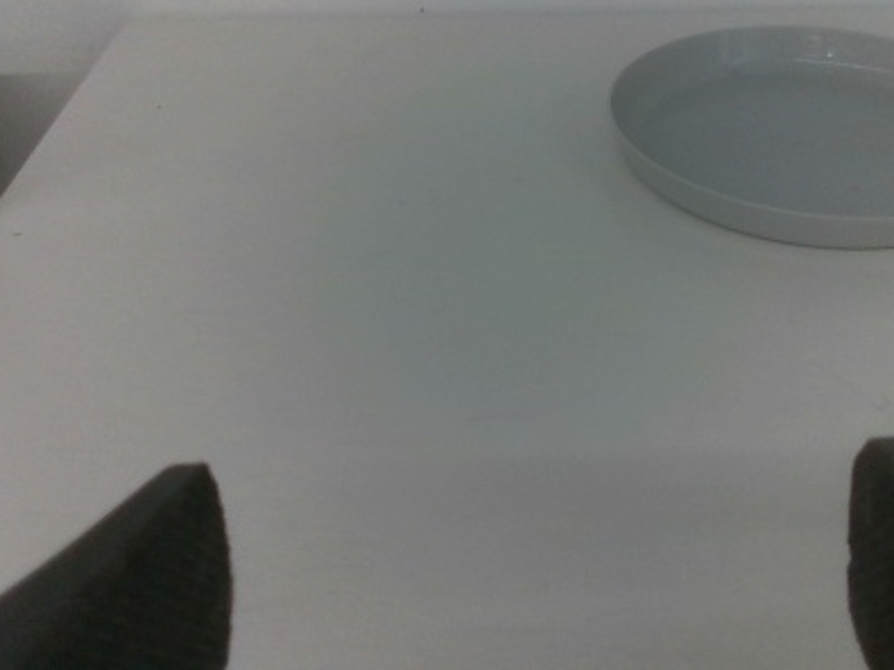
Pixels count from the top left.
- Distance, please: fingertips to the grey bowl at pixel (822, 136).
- The Euclidean distance from the gripper fingertips to the grey bowl at pixel (822, 136) is 40.0 cm.
